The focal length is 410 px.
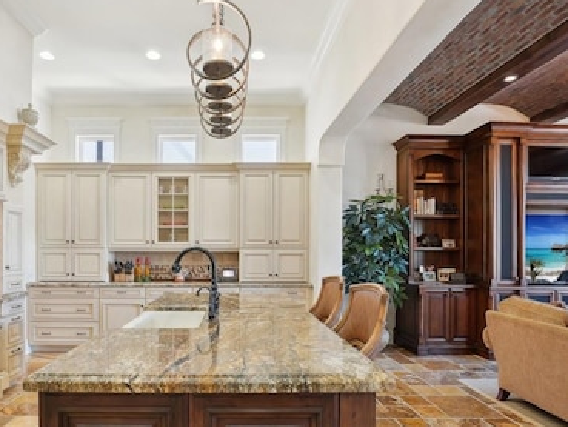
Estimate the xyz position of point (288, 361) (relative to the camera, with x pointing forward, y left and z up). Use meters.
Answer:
(1.38, -0.01, -0.51)

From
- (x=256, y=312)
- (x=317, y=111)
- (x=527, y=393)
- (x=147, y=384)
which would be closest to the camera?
(x=147, y=384)

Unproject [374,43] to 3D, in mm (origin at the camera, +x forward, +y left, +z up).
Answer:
(3157, -610, 1170)

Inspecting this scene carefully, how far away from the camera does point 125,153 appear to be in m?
6.01

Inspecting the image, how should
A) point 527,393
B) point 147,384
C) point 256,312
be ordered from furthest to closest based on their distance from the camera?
point 527,393 > point 256,312 > point 147,384

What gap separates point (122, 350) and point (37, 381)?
37 centimetres

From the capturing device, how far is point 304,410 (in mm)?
1242

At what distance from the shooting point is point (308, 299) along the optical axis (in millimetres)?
5415

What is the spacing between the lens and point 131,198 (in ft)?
18.4

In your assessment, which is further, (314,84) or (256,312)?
(314,84)

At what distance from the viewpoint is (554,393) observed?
3247mm

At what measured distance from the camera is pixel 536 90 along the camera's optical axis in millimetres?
5811

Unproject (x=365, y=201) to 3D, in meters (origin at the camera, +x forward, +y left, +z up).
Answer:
(5.67, -1.04, 0.13)

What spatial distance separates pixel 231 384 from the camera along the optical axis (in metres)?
1.17

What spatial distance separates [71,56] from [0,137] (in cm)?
165

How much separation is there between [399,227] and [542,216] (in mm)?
2103

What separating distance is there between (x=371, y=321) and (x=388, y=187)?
4491 millimetres

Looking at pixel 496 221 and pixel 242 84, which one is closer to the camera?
pixel 242 84

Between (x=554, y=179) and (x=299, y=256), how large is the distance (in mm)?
3417

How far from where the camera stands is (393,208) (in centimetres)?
595

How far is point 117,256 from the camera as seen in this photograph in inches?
228

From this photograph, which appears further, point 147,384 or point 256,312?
point 256,312

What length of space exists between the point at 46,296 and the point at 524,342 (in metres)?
5.34
